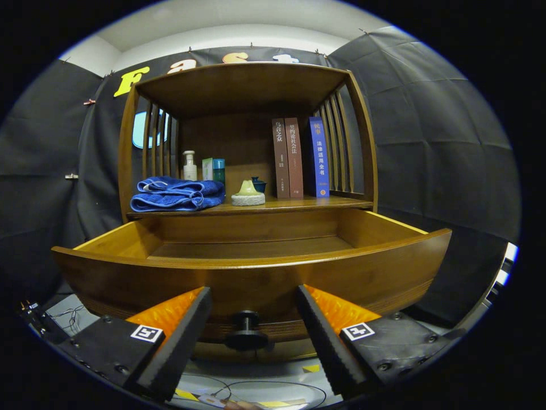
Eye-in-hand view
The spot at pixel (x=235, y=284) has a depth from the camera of 12.2 centimetres.
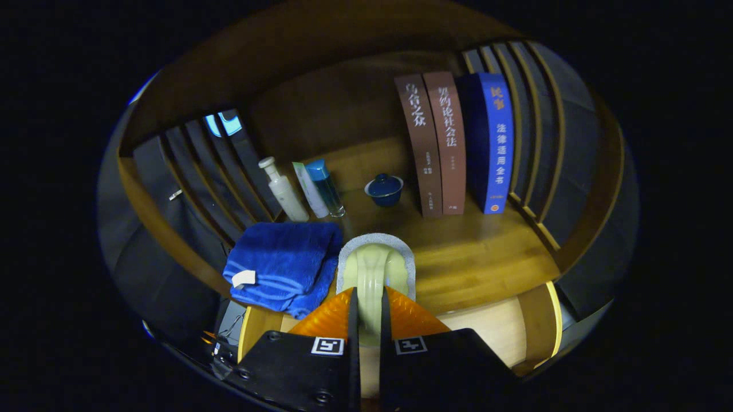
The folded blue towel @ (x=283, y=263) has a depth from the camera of 22.9 centimetres.
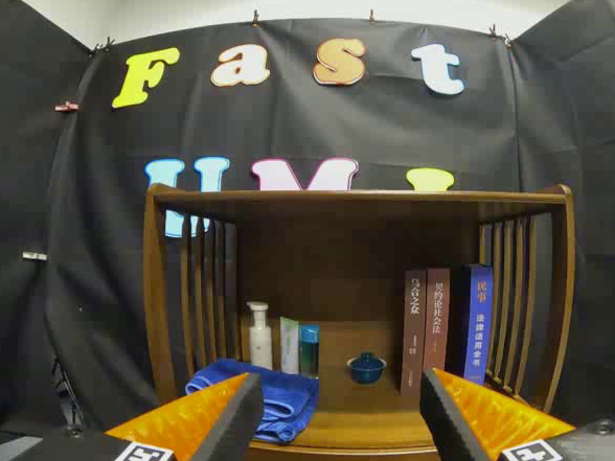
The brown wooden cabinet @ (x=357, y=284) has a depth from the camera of 72.6 centimetres.
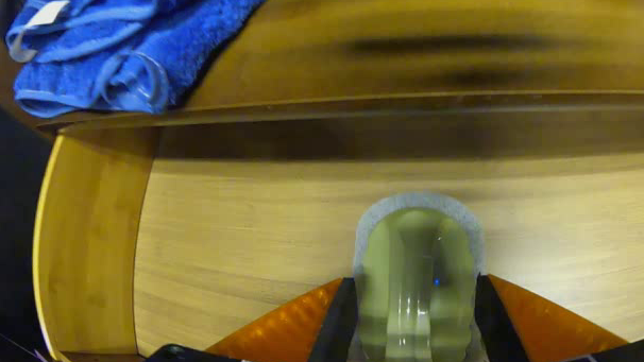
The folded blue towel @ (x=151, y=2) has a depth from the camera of 10.9 centimetres.
